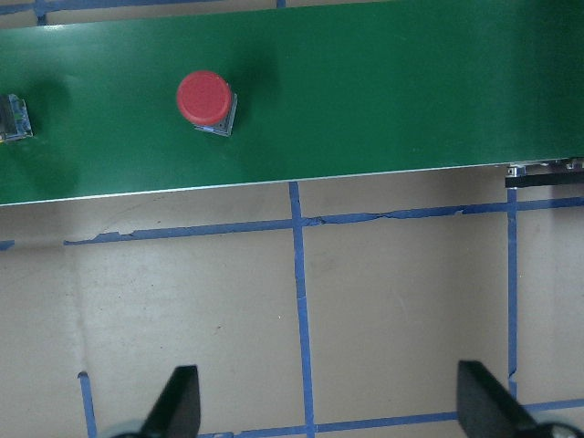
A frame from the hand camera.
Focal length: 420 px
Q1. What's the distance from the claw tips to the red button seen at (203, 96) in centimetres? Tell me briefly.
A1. 22.6cm, roughly.

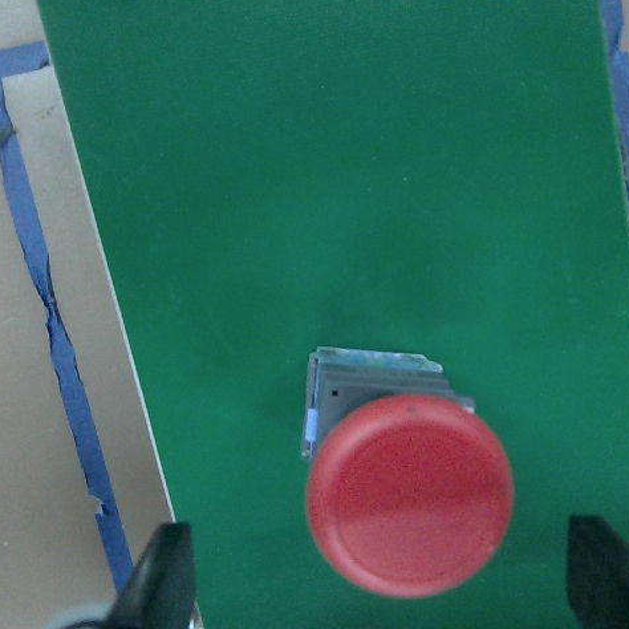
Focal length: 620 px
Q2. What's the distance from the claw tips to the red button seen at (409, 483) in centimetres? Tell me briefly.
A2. 3.4cm, roughly.

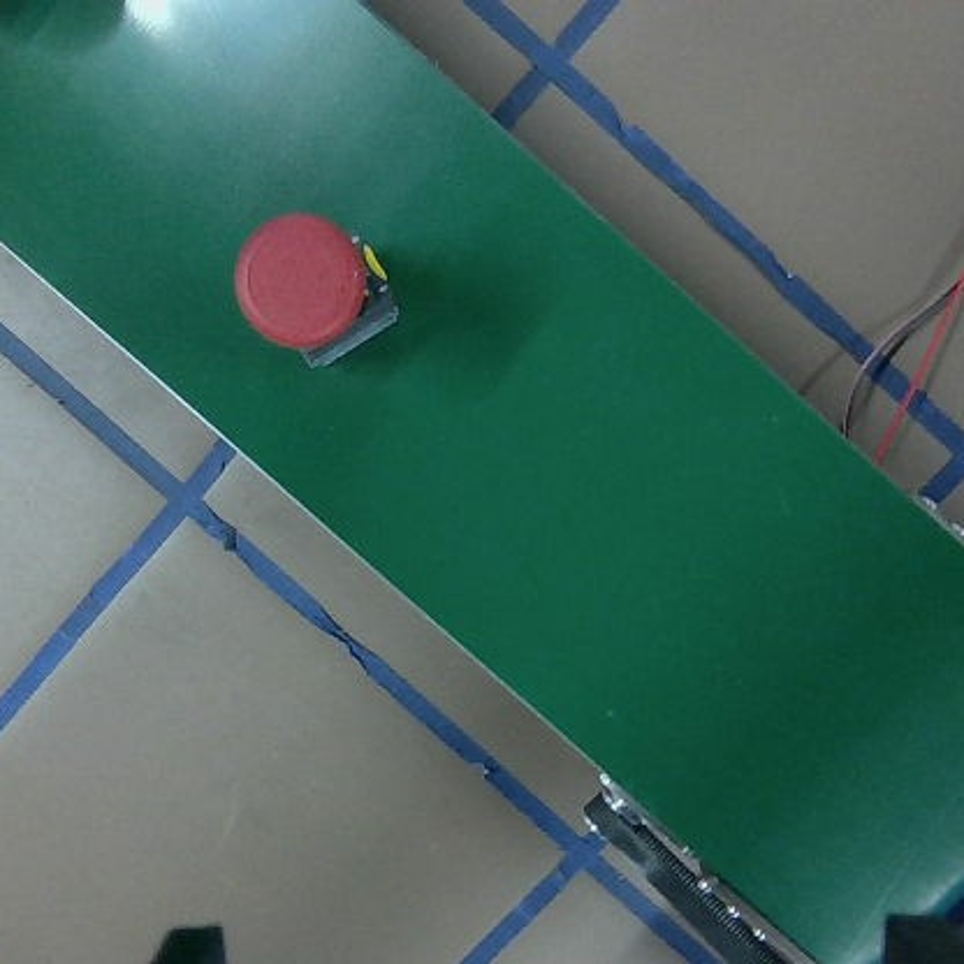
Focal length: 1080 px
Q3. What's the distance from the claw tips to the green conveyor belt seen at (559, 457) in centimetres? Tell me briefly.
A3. 25.0cm, roughly.

